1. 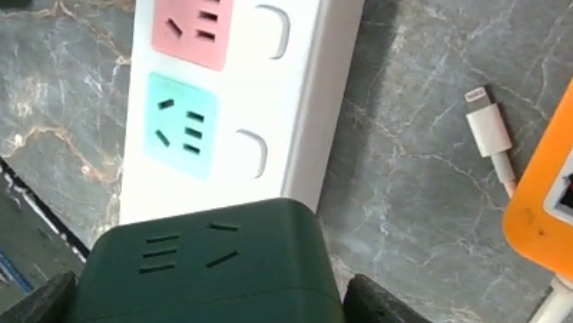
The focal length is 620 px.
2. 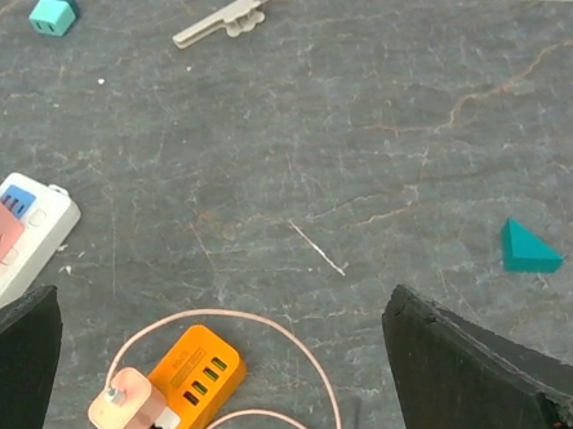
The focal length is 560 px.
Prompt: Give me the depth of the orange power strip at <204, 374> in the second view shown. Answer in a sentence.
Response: The range from the camera to the orange power strip at <204, 374> in the second view shown is 0.39 metres.

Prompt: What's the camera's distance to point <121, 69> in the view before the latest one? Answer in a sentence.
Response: By my estimate, point <121, 69> in the view before the latest one is 0.28 metres from the camera.

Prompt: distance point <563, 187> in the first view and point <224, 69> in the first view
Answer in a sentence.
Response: The Euclidean distance from point <563, 187> in the first view to point <224, 69> in the first view measures 0.11 metres.

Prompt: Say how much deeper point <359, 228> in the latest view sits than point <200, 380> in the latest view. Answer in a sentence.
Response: Depth-wise, point <359, 228> in the latest view exceeds point <200, 380> in the latest view by 0.09 metres.

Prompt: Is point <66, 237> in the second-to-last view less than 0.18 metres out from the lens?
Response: nope

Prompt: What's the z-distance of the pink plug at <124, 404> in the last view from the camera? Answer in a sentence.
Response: Measured from the camera, the pink plug at <124, 404> in the last view is 0.35 metres away.

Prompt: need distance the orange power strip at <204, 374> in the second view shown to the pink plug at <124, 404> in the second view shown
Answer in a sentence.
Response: The Euclidean distance from the orange power strip at <204, 374> in the second view shown to the pink plug at <124, 404> in the second view shown measures 0.07 metres.

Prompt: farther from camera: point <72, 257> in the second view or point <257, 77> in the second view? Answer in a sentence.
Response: In terms of distance to the camera, between point <72, 257> in the second view and point <257, 77> in the second view the larger belongs to point <257, 77> in the second view.

